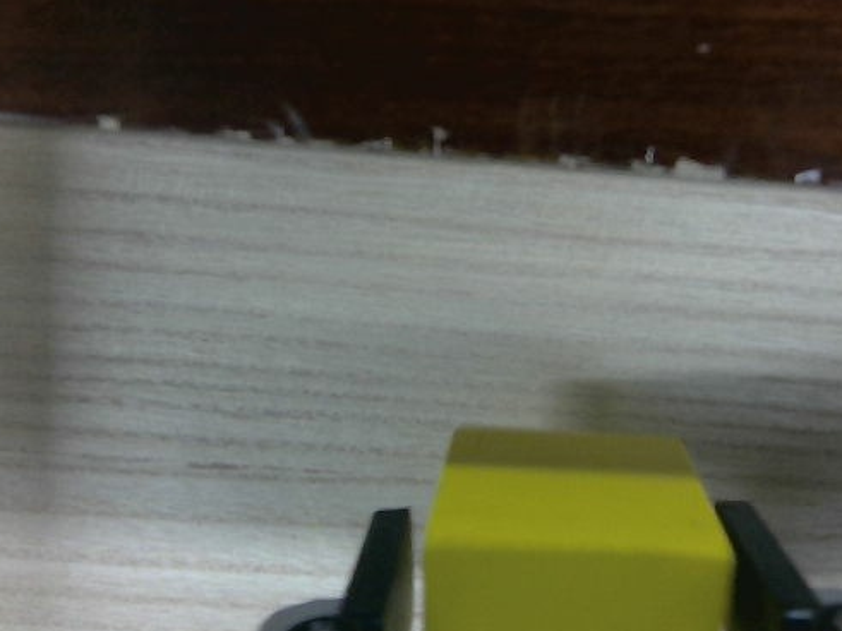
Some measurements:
Q1. Is 0.03 m more than the distance from the fingertips to the block?
1: Yes
2: No
A1. 2

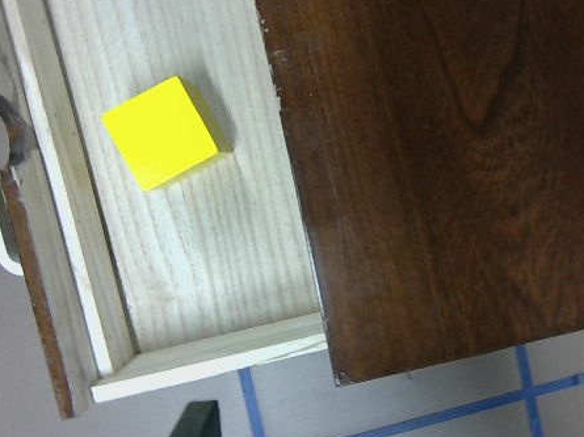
Q2. Is 0.1 m more than the distance from the fingertips to the block?
1: Yes
2: No
A2. 2

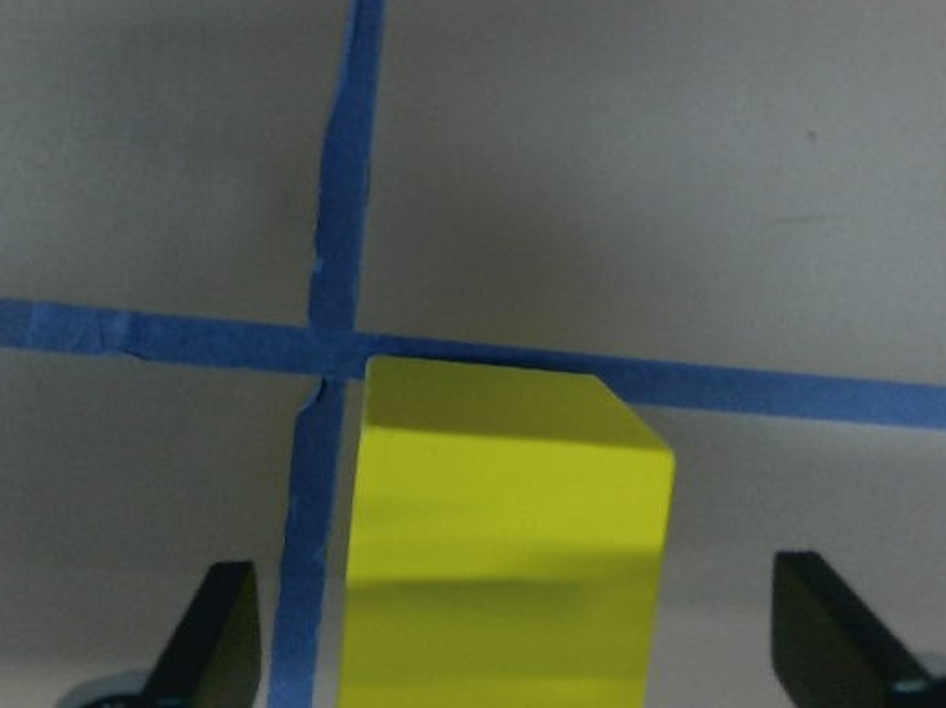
Q3. Is 0.02 m more than the distance from the fingertips to the block?
1: Yes
2: No
A3. 2

